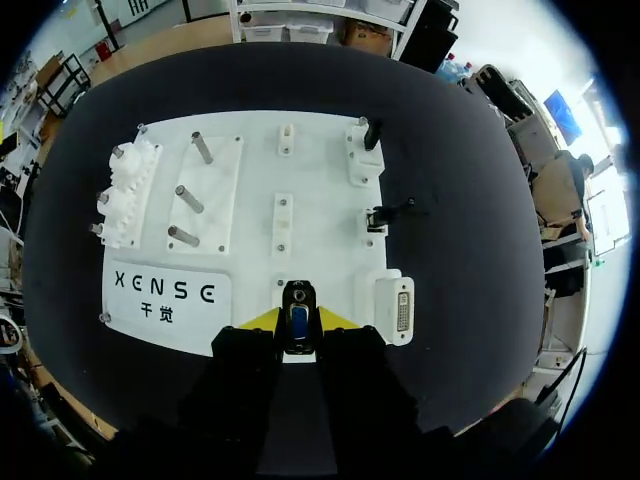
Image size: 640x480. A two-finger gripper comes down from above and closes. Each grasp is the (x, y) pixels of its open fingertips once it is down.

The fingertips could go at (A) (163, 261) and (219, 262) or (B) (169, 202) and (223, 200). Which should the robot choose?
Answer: B

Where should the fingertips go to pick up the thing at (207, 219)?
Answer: [[169, 145], [247, 154]]

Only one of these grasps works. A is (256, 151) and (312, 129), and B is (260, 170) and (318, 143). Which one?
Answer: A

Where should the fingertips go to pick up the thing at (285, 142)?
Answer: [[268, 141], [304, 142]]

